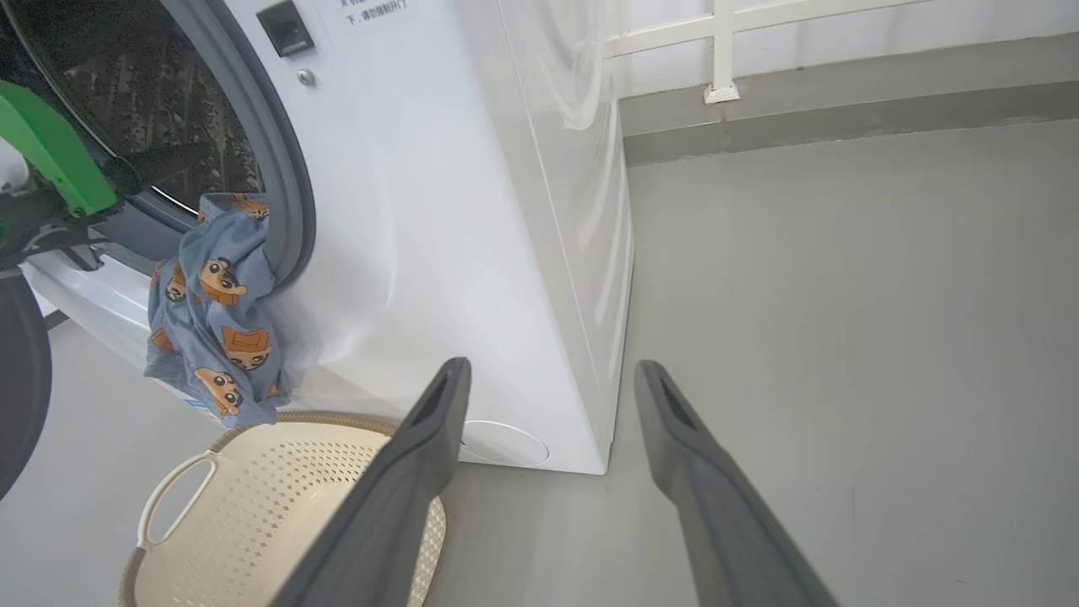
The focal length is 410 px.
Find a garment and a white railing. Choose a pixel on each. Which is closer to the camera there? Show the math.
Garment: at (212, 351), depth ≈ 32.1 cm
White railing: at (717, 26), depth ≈ 77.3 cm
Comparison: 32.1 < 77.3
Closer: garment
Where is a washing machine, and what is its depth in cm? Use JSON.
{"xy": [410, 115], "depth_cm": 18.5}
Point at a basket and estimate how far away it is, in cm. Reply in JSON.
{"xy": [290, 464], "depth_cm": 51.3}
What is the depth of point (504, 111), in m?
0.192
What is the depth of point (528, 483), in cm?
46.9
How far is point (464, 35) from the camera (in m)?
0.161
